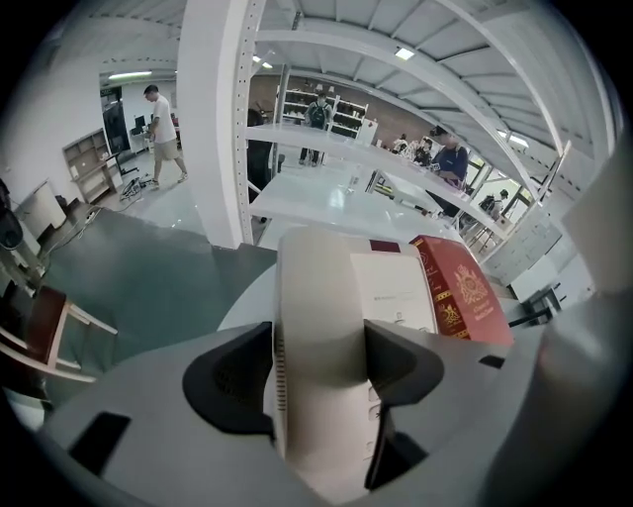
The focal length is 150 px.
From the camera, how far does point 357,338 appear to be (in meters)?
0.079

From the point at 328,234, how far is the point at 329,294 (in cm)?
4.3

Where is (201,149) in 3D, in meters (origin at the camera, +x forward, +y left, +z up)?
(0.478, 0.491, 0.440)

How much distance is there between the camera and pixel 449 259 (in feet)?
0.675

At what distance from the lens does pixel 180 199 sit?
1899 millimetres

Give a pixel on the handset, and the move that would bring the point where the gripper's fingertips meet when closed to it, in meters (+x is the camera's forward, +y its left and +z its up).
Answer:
(322,338), offset (-0.033, 0.003, 0.004)

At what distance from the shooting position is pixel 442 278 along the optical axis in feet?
0.578

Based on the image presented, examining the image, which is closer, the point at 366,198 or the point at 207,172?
the point at 207,172

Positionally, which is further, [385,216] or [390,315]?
[385,216]

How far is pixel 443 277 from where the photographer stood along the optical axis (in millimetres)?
176

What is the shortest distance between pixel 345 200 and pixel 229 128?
849mm

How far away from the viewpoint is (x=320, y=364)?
7.0cm

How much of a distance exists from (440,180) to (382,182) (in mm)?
1287

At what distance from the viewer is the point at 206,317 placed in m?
0.632

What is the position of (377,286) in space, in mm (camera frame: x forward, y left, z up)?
(128, -57, -33)

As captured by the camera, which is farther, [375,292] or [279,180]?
[279,180]

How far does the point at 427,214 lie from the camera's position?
1.236 meters

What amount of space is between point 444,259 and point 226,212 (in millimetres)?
912
